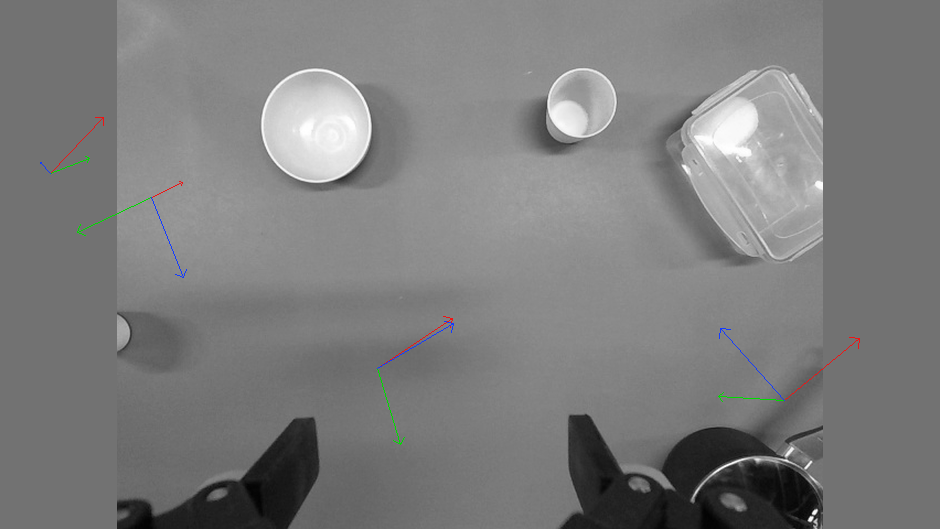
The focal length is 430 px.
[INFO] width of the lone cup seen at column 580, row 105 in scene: 0.082 meters
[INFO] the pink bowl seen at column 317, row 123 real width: 0.136 meters
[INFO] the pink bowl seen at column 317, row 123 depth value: 0.552 meters
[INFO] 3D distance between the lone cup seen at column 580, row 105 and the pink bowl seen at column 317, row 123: 0.341 meters
